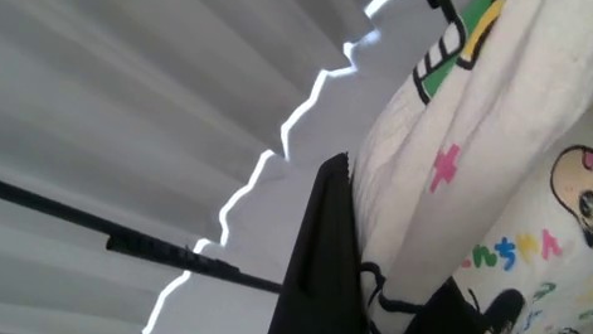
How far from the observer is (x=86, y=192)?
50.17 inches

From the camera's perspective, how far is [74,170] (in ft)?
4.054

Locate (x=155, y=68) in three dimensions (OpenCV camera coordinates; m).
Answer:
(-0.412, -0.289, 1.234)

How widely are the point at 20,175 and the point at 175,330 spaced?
779mm

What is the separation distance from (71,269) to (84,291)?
4.31 inches

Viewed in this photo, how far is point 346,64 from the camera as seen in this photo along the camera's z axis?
157.9 centimetres

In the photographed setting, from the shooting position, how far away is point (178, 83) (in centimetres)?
129.1

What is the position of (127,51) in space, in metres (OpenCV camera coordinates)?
(-0.468, -0.323, 1.173)

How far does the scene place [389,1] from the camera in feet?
5.240

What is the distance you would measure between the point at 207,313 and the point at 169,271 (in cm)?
24.1

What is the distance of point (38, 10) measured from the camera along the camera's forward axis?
102.7 cm

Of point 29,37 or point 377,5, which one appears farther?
point 377,5

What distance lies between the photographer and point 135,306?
1.584 m

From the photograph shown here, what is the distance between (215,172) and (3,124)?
2.161ft

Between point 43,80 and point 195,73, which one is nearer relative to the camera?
point 43,80

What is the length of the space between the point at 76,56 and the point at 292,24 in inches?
26.60

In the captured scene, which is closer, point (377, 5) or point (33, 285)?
point (33, 285)

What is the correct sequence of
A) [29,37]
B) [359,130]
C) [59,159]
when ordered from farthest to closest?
[359,130] → [59,159] → [29,37]

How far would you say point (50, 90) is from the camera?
1116 millimetres

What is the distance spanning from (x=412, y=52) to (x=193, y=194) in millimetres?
947

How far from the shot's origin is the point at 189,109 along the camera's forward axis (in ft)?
4.461

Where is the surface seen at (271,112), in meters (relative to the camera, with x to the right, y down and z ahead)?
(-0.091, -0.204, 1.571)

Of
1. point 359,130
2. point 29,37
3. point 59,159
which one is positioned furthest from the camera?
point 359,130
